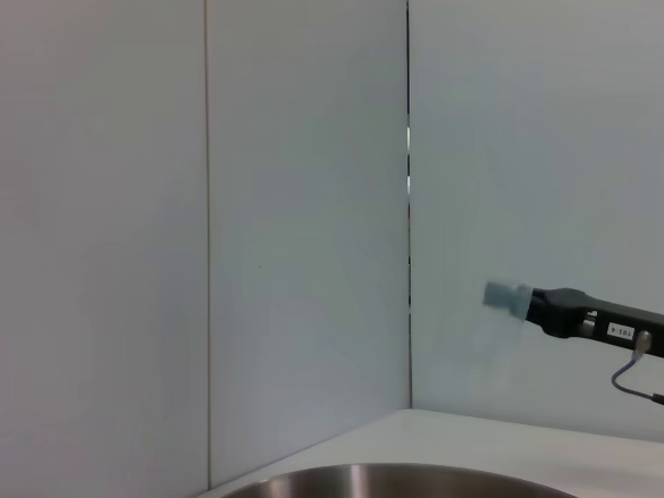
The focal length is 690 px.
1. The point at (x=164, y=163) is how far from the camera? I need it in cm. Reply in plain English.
I'd say 60.3 centimeters.
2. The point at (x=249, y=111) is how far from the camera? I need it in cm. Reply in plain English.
I'd say 69.7 centimeters.
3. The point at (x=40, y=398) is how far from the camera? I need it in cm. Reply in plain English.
I'd say 50.5 centimeters.
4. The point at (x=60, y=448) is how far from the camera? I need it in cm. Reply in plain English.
I'd say 52.0 centimeters.
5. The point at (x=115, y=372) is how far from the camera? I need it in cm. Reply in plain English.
I'd say 56.0 centimeters.
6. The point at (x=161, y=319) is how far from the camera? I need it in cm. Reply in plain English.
I'd say 60.0 centimeters.
